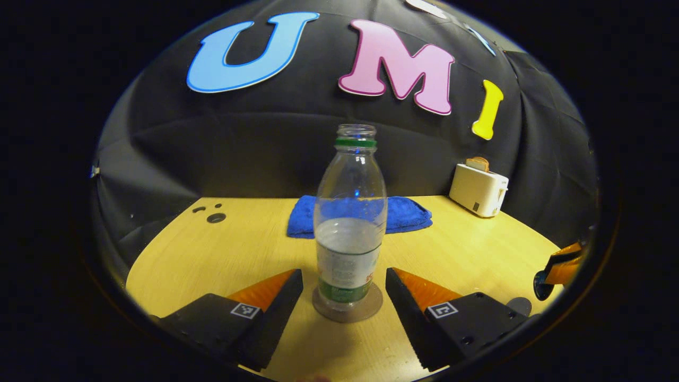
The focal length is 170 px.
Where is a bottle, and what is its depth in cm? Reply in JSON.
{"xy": [350, 207], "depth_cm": 10.6}
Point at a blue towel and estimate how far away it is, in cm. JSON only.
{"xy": [409, 218], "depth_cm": 36.5}
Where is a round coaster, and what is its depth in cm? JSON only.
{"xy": [368, 305], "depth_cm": 16.4}
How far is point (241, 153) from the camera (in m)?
0.33
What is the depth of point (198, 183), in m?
0.34
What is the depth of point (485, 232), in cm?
33.1
